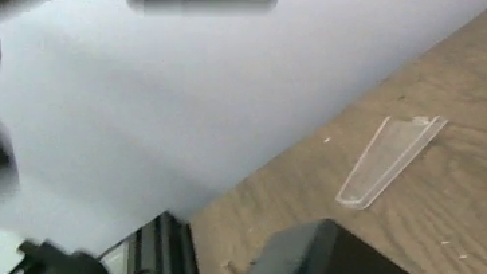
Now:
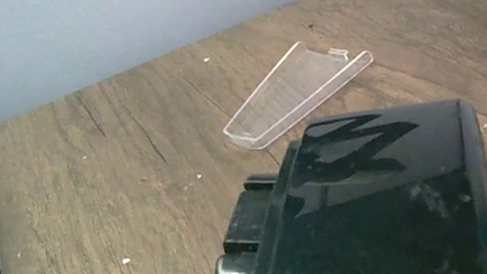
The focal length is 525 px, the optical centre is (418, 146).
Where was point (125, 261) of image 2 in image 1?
out of view
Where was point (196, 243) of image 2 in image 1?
out of view
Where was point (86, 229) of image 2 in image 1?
out of view
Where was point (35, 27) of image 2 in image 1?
[212, 138]
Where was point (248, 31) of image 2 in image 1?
[356, 110]
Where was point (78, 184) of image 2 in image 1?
[248, 250]
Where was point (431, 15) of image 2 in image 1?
out of view
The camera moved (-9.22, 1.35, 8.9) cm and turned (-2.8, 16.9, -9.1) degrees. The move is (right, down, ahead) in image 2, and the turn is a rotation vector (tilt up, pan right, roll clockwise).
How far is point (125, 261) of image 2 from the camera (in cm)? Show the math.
Match in image 1: out of view, so can't triangulate
Depth ~ 33.2 cm
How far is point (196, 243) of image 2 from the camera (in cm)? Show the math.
Match in image 1: out of view, so can't triangulate
Depth ~ 33.6 cm
